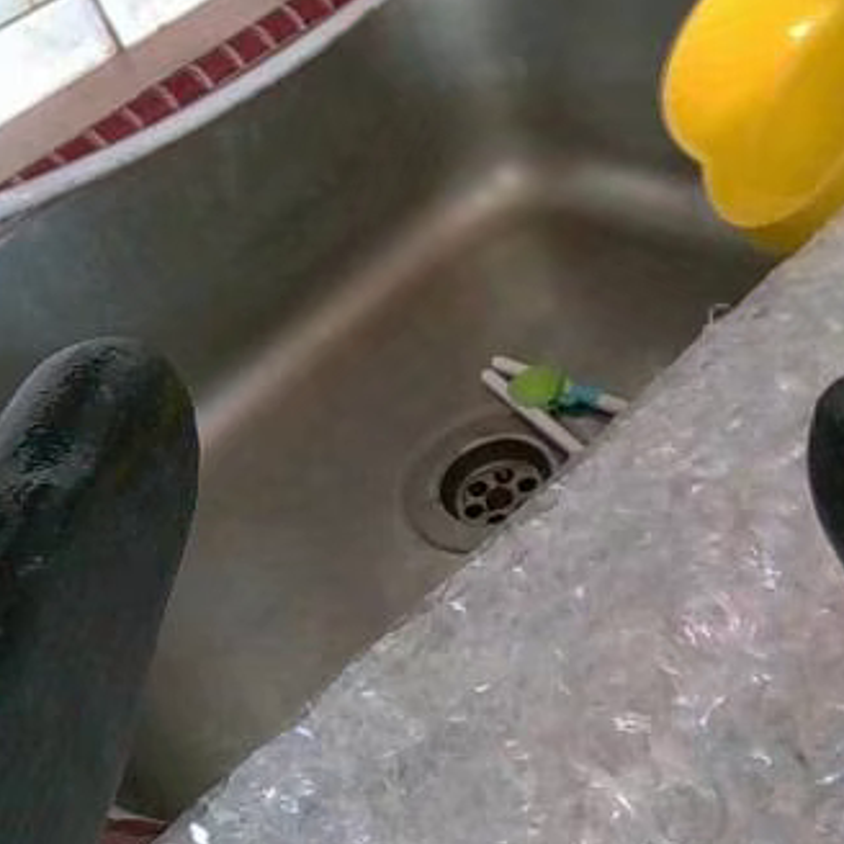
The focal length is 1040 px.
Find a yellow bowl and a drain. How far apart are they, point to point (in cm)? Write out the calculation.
Yellow bowl: pixel (809, 78), depth ≈ 34.3 cm
Drain: pixel (482, 469), depth ≈ 47.3 cm
Offset across the image ≈ 17.5 cm
Depth offset = 47.3 − 34.3 = 13.0 cm
Distance = √(offset across the image² + depth offset²) = √(17.5² + 13.0²) = 21.8 cm
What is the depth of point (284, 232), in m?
0.515
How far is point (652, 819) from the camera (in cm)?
14.7
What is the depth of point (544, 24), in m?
0.533
